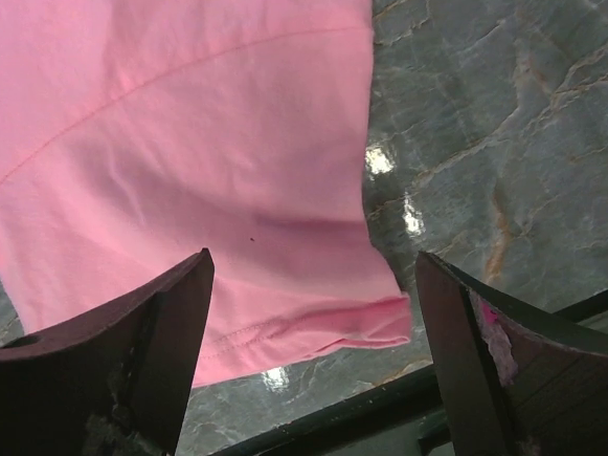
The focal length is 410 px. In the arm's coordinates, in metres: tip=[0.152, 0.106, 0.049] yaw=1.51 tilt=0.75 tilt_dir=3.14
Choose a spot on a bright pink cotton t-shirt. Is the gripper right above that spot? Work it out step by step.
Bright pink cotton t-shirt: at (178, 96)
Spot straight below the gripper: (319, 239)
Offset right in the image ≈ -0.063 m
Offset up in the image ≈ 0.065 m
Image right, in the arm's axes = (cos(yaw), sin(yaw)) = (cos(1.51), sin(1.51)) = (0.061, 0.998)
Image up, in the arm's axes = (-sin(yaw), cos(yaw)) = (-0.998, 0.061)
Move = offset right · image right + offset up · image up = -0.063 · (0.061, 0.998) + 0.065 · (-0.998, 0.061) = (-0.069, -0.059) m
New position = tip + move = (0.152, 0.106) + (-0.069, -0.059) = (0.083, 0.047) m
Length of the move = √((-0.069)² + (-0.059)²) = 0.091 m
Lined up (within 0.02 m)? 0.091 ≥ 0.02, so no
